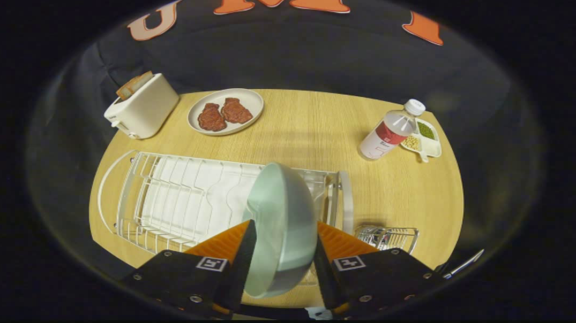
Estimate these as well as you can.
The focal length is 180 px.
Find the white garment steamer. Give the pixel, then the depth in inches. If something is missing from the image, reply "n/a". n/a
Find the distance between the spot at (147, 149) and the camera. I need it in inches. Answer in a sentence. The distance from the camera to the spot at (147, 149) is 15.2 inches.
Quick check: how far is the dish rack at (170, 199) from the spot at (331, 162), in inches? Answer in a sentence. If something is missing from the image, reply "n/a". As the crow flies, the dish rack at (170, 199) to the spot at (331, 162) is 14.6 inches.
